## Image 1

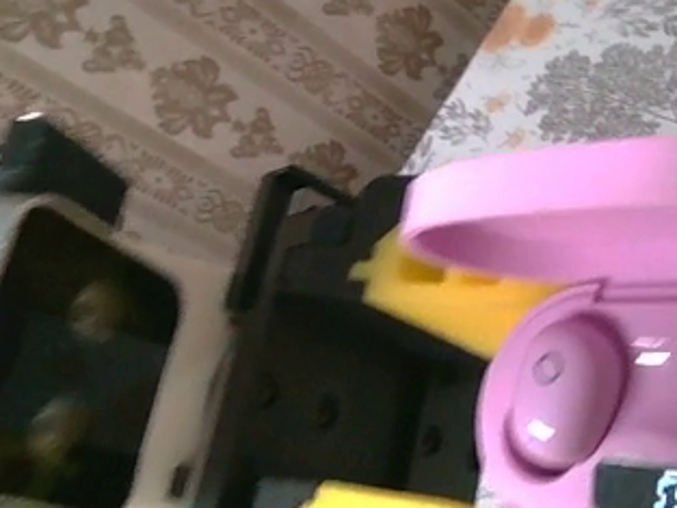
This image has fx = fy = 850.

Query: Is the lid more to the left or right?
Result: Right.
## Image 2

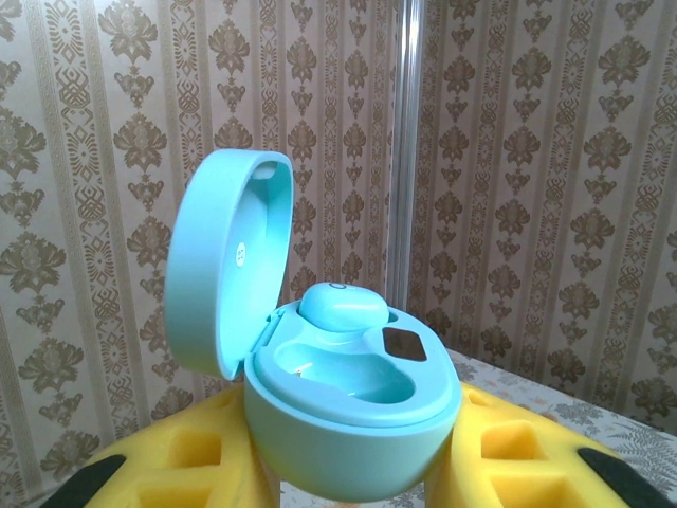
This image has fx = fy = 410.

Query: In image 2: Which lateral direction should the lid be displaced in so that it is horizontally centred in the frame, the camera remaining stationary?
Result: Right.
